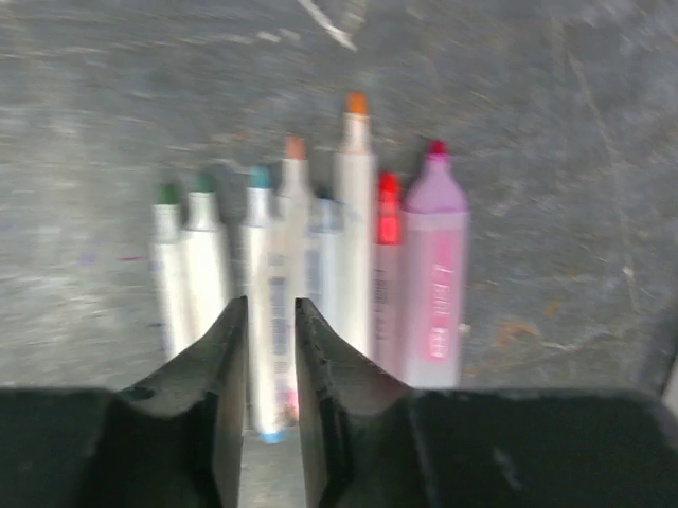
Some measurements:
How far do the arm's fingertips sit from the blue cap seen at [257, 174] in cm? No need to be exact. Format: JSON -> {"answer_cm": 5}
